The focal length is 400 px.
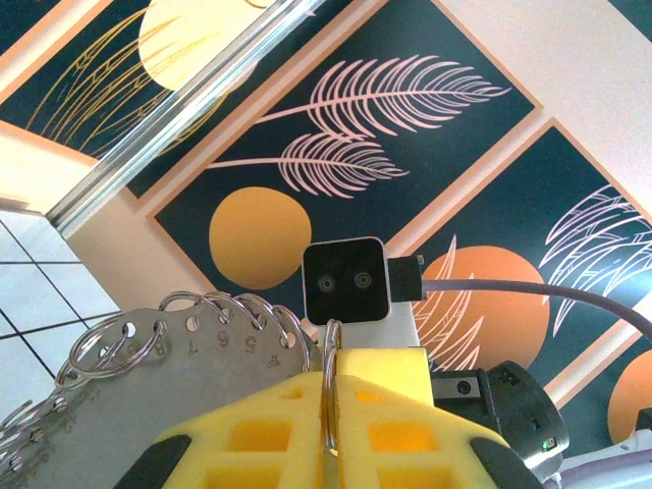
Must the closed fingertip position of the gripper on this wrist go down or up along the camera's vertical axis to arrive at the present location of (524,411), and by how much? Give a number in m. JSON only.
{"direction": "down", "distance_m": 0.057}

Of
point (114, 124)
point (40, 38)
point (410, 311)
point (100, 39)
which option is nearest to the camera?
point (410, 311)

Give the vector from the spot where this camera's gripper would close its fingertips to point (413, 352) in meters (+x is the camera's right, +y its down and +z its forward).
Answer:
(0.025, -0.003, 0.026)

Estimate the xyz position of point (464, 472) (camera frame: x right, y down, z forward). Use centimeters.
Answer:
(2.0, 3.2, 5.6)

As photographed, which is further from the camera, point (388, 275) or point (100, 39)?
point (100, 39)

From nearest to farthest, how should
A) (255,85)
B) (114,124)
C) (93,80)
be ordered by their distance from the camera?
(93,80)
(114,124)
(255,85)

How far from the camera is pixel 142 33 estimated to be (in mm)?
527

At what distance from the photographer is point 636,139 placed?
0.660 meters

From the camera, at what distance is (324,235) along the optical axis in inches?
27.12

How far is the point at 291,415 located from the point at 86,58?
58.0 centimetres

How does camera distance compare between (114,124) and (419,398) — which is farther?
(114,124)

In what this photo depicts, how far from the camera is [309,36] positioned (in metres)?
0.699

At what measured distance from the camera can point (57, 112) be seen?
0.532 meters

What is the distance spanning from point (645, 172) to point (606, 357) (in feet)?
1.018

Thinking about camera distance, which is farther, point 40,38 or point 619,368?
point 619,368

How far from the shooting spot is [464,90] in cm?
68.0

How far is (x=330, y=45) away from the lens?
697 mm

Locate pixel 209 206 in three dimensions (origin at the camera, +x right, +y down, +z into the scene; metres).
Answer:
(-0.200, -0.071, 0.703)

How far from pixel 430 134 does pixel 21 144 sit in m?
0.603

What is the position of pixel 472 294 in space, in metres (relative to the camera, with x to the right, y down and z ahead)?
(0.247, 0.080, 0.671)

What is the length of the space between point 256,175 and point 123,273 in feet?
0.953

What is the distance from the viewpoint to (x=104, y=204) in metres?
0.711

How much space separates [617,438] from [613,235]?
1.086 ft

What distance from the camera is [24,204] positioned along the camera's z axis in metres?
0.625

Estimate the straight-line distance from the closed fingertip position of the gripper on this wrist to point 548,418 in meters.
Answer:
0.185

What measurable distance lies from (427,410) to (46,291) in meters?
0.568

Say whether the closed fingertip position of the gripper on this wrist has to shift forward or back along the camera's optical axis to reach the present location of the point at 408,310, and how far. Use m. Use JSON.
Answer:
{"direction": "forward", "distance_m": 0.099}
